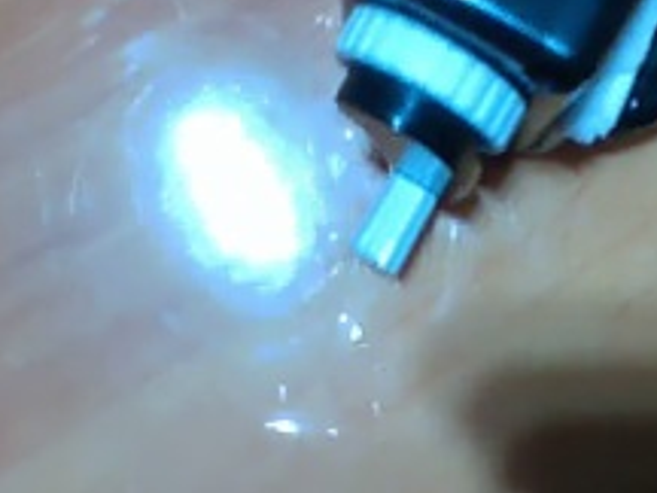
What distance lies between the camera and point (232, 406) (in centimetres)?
28.3

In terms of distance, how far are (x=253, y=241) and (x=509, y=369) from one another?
0.059 m

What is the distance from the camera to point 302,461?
0.282 m

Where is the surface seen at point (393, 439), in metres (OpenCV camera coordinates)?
(0.013, 0.040, 0.282)

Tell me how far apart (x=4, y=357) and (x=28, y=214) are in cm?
3.0

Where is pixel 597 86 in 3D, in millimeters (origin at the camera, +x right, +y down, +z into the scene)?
(47, -28, 241)

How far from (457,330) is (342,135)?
47mm

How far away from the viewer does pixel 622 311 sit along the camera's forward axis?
0.927ft

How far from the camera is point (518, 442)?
28.2cm

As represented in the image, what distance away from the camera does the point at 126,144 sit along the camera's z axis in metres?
0.286

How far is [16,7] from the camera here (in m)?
0.287

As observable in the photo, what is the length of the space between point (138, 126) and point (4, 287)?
44 mm

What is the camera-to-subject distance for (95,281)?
0.285 meters

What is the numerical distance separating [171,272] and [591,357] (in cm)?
8.8

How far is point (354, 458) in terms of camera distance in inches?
11.11

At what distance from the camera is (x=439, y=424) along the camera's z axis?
0.926 ft

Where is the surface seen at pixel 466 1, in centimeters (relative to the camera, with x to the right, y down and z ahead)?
(2.0, -3.6, 20.2)
